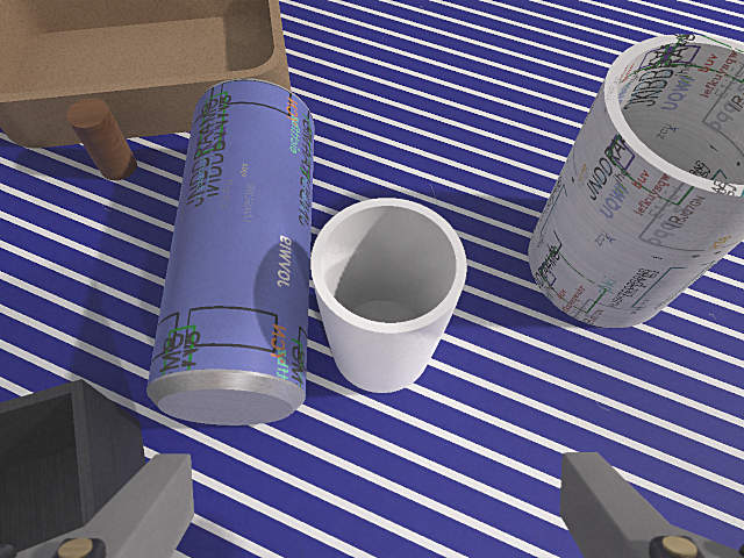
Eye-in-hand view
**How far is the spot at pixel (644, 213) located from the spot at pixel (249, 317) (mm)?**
129 millimeters

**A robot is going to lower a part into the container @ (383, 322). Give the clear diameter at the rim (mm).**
42 millimeters

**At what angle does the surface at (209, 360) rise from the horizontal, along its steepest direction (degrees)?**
1 deg

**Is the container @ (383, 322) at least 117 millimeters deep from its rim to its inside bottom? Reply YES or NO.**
NO

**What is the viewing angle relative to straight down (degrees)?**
28 deg

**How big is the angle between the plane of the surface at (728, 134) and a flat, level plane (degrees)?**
90 deg

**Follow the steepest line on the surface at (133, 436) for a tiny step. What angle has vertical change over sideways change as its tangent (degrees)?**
90 deg

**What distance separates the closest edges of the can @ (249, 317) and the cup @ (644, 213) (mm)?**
95 millimeters

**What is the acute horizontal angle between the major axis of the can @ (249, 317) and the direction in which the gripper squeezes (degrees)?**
89 deg

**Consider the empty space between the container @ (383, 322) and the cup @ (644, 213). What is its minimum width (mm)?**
50 millimeters

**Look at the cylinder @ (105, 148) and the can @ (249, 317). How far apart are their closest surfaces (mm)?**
35 millimeters

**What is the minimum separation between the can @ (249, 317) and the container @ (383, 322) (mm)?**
6 millimeters

